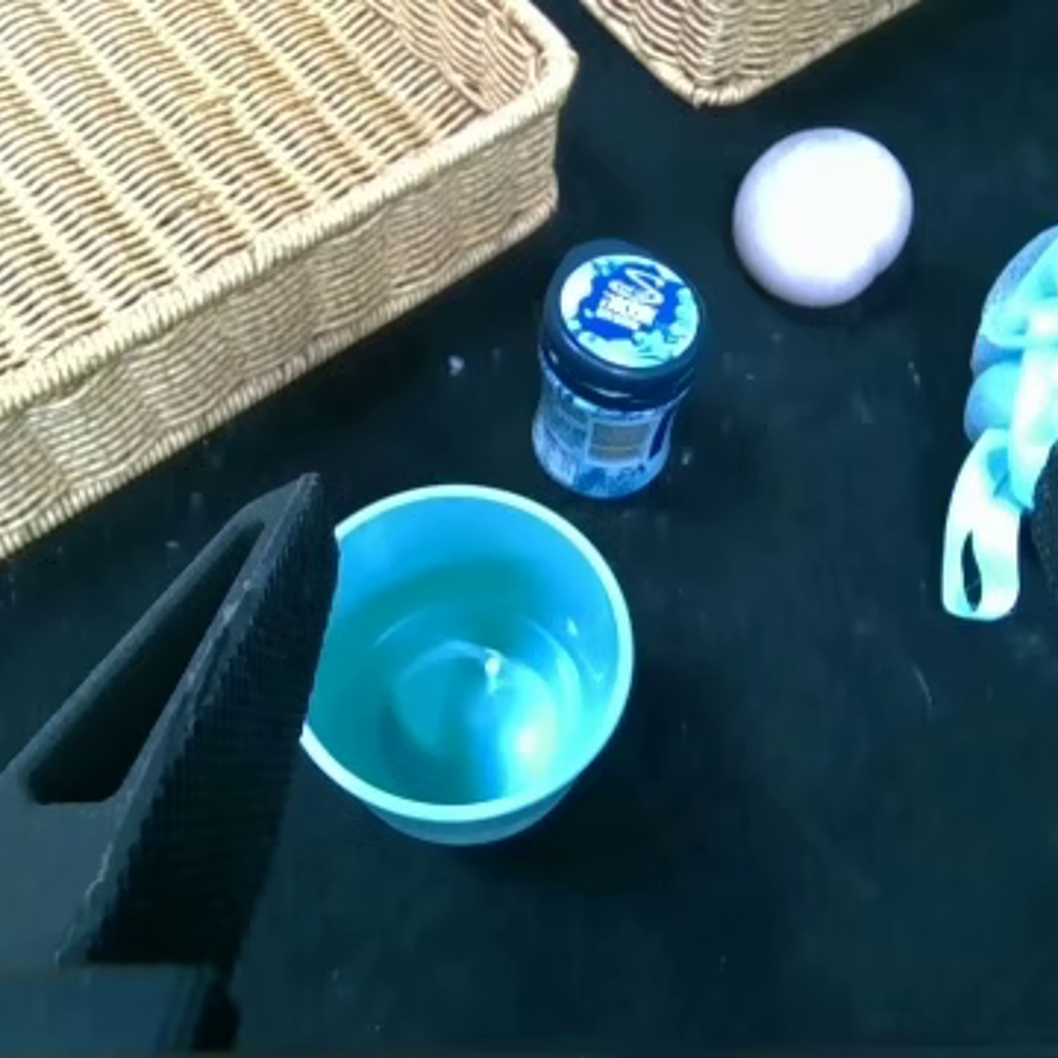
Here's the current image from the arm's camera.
- Given a maximum jaw aperture of 30 millimeters, is the small blue-lidded jar too wide to be grasped between the jaws? Reply YES or NO.
- YES
- From the camera's view, compared with the black cloth near 844,862, is the small blue-lidded jar right or left?
- Left
- in the photo, does the wicker basket near 60,216 have to go down or up to get to the light blue mug?
- Down
- Given that the small blue-lidded jar won't move, must the wicker basket near 60,216 go left or right to reach it?
- Right
- Assuming the small blue-lidded jar stays put, should the black cloth near 844,862 be carried down or up in the picture to reach it?
- Up
- For the wicker basket near 60,216, the stationary target, which direction must the light blue mug be moved horizontally in the image?
- Left
